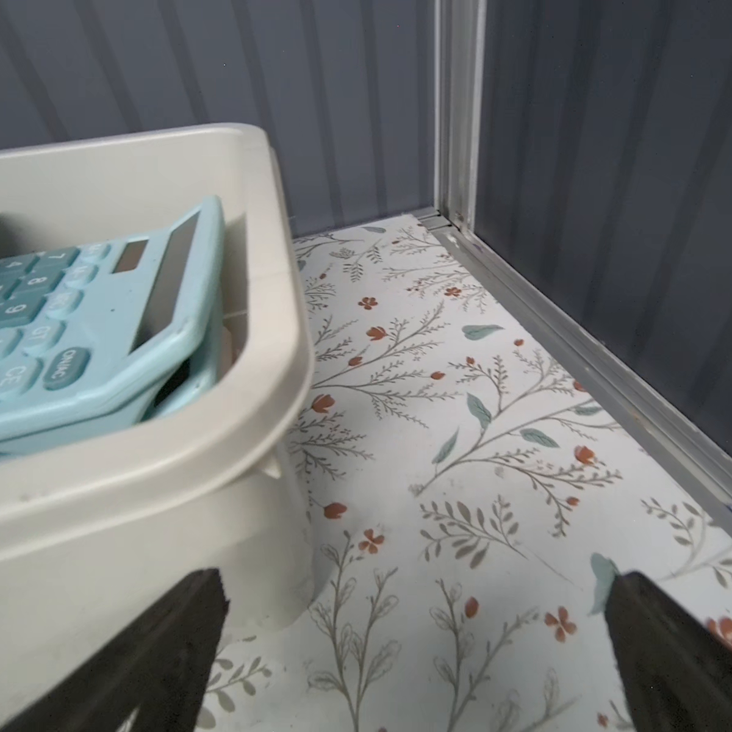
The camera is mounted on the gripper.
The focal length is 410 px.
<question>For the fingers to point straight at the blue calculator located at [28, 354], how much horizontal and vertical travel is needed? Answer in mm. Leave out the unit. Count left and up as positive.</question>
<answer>[+136, +26]</answer>
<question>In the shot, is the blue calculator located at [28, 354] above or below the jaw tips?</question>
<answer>above</answer>
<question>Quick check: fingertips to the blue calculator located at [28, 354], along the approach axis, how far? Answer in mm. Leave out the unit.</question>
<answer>63</answer>
